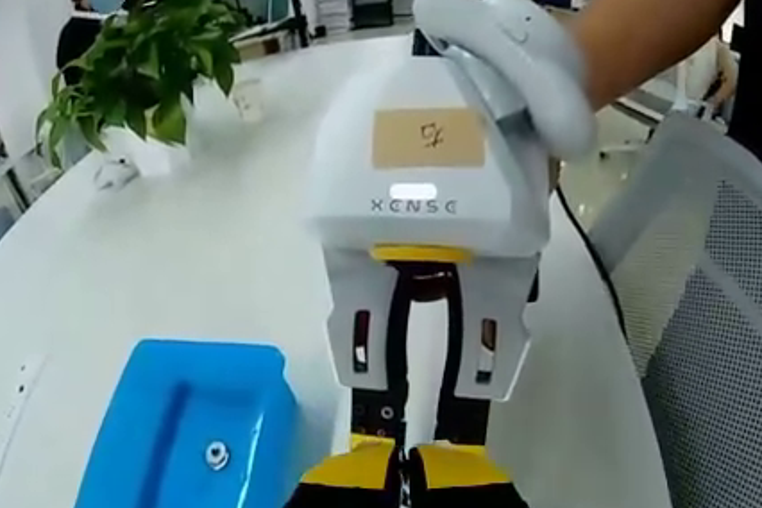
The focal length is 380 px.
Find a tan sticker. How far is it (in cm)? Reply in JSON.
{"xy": [408, 138], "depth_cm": 8.5}
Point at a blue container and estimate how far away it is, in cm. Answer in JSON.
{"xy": [154, 507], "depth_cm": 17.7}
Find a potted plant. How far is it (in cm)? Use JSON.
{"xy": [147, 59], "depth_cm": 35.7}
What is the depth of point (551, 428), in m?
0.21
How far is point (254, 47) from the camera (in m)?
1.48
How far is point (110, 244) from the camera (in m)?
0.42
